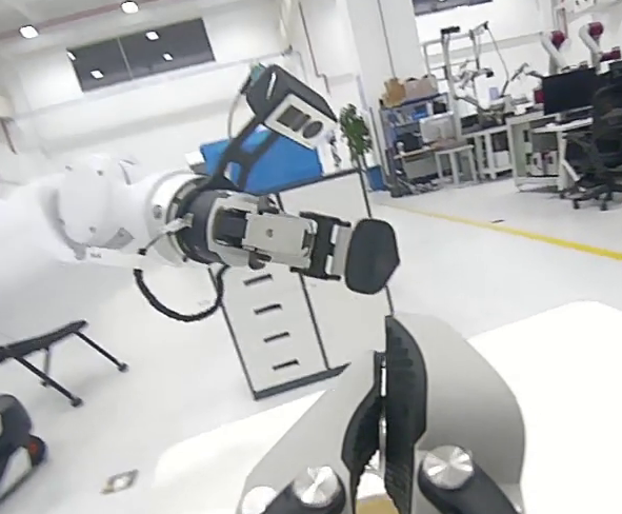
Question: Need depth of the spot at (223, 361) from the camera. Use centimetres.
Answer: roughly 306.5 centimetres

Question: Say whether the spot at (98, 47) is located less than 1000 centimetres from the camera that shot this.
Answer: yes

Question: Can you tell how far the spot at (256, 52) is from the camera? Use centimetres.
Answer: roughly 742.1 centimetres

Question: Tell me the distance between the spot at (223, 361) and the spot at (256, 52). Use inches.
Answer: roughly 217.6 inches

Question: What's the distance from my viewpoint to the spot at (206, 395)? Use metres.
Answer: roughly 2.633 metres

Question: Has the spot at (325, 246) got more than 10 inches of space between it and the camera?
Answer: yes

